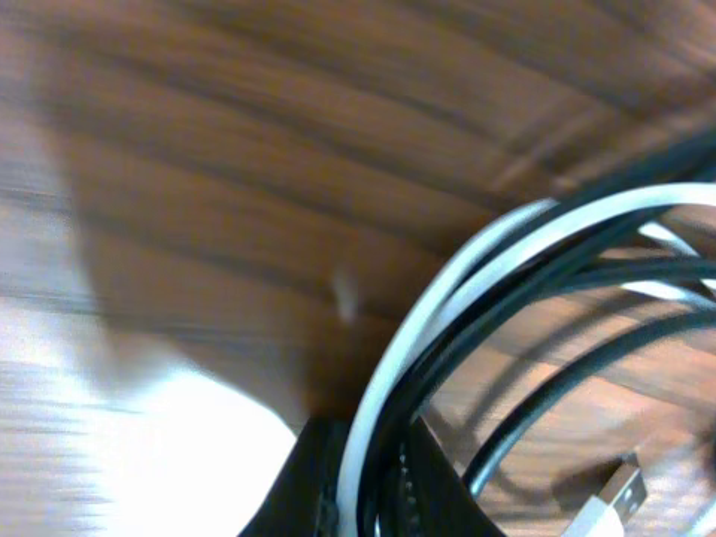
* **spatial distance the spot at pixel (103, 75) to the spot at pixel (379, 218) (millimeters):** 43
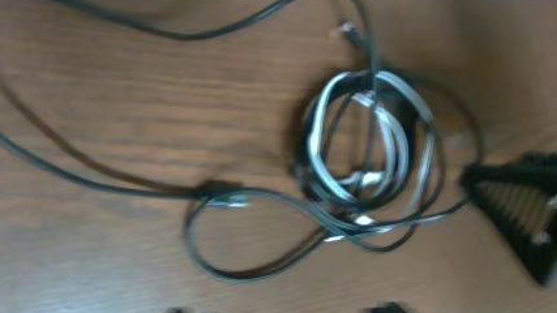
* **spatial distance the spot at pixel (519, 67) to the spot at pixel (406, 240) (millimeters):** 243
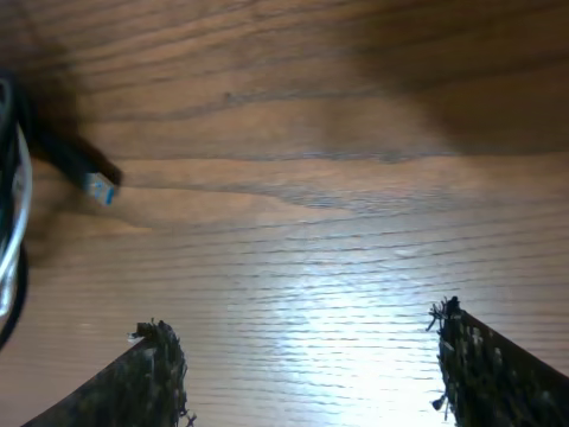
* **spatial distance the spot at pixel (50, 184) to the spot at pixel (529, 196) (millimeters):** 227
